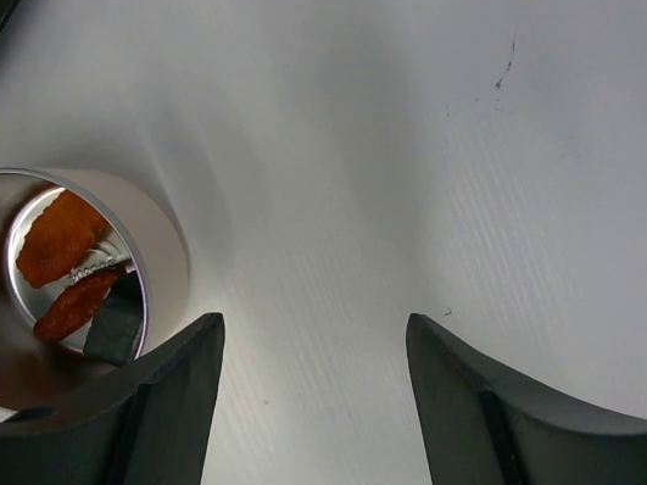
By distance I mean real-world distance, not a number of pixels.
distance pixel (73, 99) and pixel (524, 389)
A rough figure will do. Say it as you would aloud. Two hundred sixty-two millimetres.
How far away does pixel (524, 389) sit from the point where this was shot? A rough figure will do. Say it as you would aloud. Eighty-seven millimetres.
Is pixel (617, 6) in front of pixel (372, 440), as seen from the camera? Write 1 for yes and 0 for no. 1
Does pixel (9, 50) sit beyond the 500 millimetres mark from the camera? Write 1 for yes and 0 for no. 0
